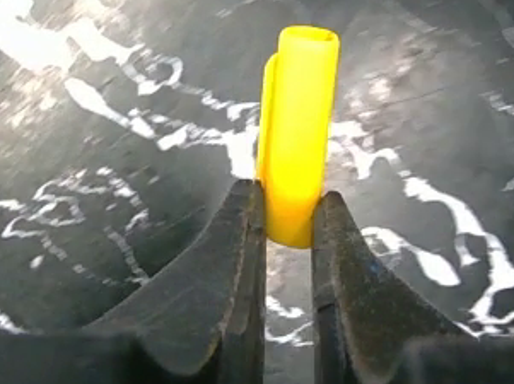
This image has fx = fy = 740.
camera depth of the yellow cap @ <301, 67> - 13 cm
